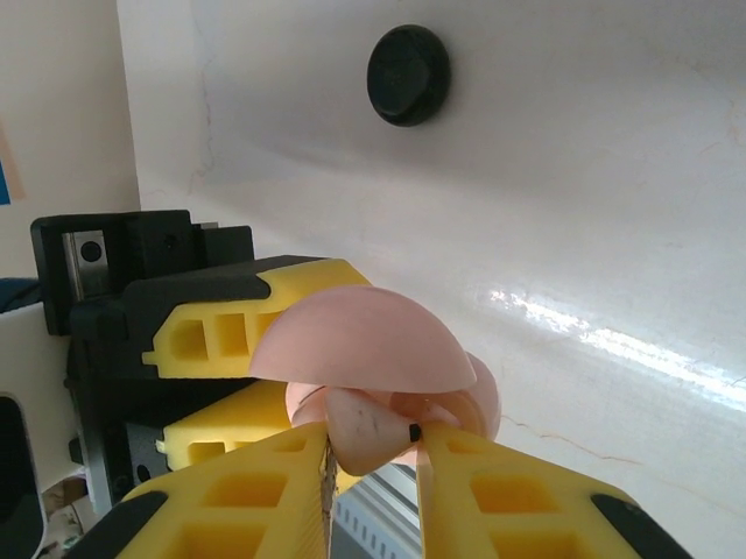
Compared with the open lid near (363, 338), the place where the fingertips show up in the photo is lower.
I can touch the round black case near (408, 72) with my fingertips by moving 2 cm to the right, 6 cm up and 18 cm forward.
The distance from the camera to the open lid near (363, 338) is 8 cm.
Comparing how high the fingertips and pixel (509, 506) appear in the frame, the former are higher.
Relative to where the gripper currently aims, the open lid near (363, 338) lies 0 cm to the left and 3 cm up.
